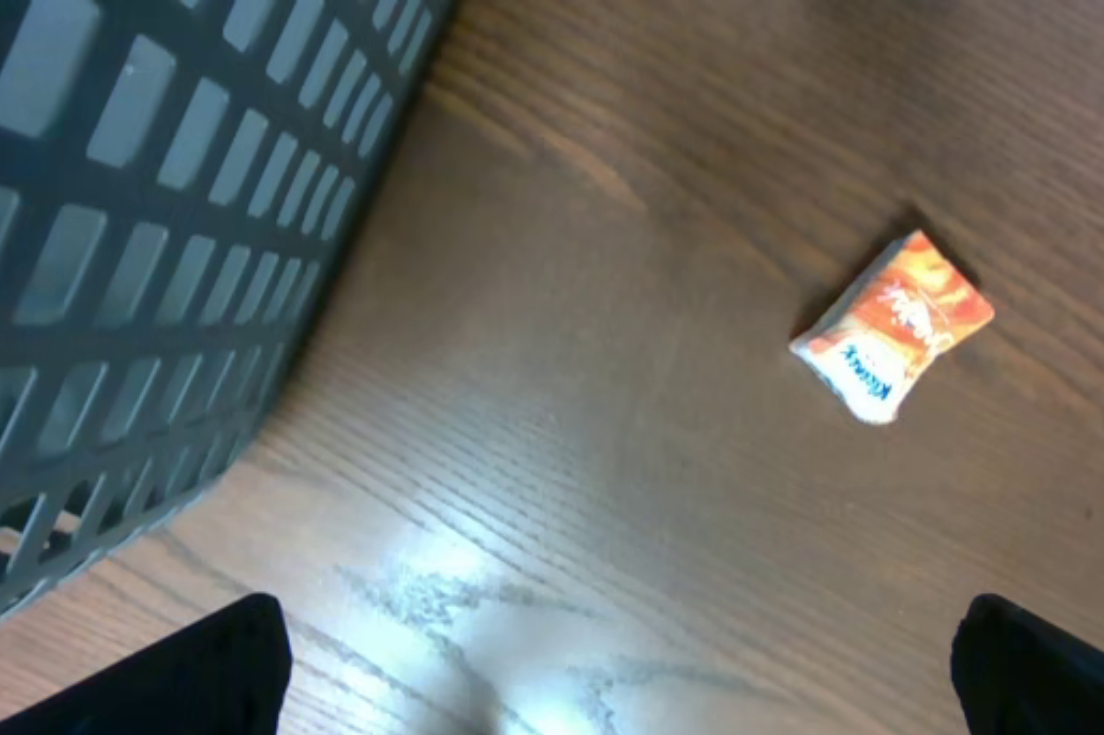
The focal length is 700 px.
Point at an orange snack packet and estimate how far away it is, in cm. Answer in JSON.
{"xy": [909, 309], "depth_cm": 29.8}
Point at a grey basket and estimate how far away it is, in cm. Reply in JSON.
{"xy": [163, 129], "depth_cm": 15.1}
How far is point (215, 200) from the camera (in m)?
0.183
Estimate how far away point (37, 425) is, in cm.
15.5
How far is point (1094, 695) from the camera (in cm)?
6.7
